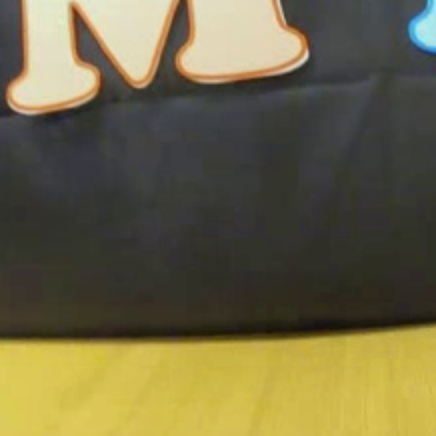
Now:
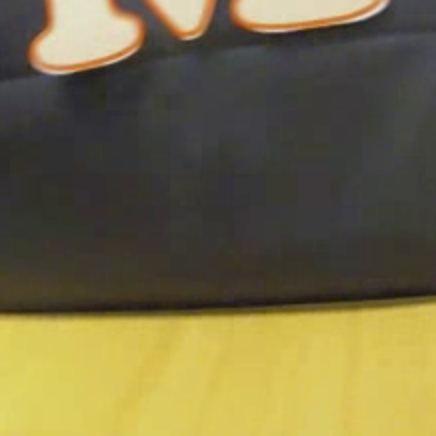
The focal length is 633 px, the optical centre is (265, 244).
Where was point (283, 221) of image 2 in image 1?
[217, 252]
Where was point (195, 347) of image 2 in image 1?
[132, 364]
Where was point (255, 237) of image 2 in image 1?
[192, 267]
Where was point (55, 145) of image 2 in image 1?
[24, 177]
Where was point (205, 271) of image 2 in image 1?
[148, 298]
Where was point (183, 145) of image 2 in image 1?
[131, 181]
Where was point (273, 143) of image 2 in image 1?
[208, 181]
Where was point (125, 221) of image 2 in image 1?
[79, 249]
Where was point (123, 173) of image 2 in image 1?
[79, 205]
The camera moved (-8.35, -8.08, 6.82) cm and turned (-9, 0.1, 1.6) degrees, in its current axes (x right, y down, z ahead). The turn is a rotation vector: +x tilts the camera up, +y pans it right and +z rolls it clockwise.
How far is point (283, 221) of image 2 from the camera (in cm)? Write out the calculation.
In image 1: (217, 252)
Lens distortion: small
With the camera's turn undone = (217, 252) rotated by (9, -0.1, -1.6) degrees = (214, 153)
Disparity in x = 214 - 283 = -69 px
Pixels from centre = 214 - 265 = -51 px
Depth = (focal length * move right - pixels from centre * move ahead) / disparity = (633 * (-8.35) - (-51) * 6.82) / (-69) = (-5285.55 - (-347.82)) / (-69) = -4937.73 / (-69) = 71.6 cm
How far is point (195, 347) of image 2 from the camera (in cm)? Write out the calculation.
In image 1: (132, 364)
Lens distortion: too large to triangulate
Depth ~ 71.5 cm
